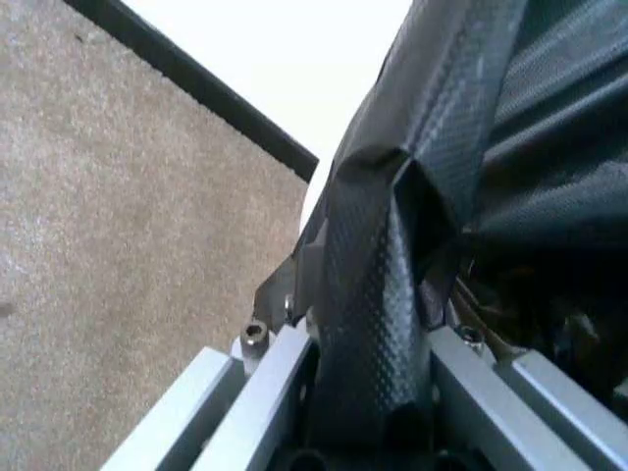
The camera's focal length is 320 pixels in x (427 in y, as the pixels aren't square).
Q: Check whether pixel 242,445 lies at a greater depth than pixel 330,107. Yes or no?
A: No.
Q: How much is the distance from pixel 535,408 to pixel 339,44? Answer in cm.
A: 42.4cm.
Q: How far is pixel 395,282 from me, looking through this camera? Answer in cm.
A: 6.5cm.
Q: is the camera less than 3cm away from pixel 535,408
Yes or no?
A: No.
